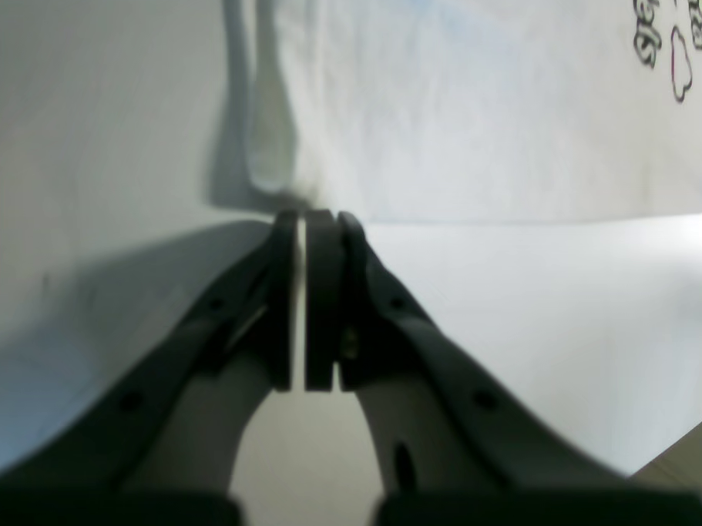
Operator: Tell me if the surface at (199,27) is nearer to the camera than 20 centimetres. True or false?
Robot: True
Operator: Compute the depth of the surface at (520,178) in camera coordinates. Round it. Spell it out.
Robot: Eighteen centimetres
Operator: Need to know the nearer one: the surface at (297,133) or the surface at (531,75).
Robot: The surface at (297,133)
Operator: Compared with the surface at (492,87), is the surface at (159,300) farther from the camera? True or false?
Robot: False
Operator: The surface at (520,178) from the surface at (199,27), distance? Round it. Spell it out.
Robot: Fourteen centimetres
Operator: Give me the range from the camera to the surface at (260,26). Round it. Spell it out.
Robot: Eleven centimetres
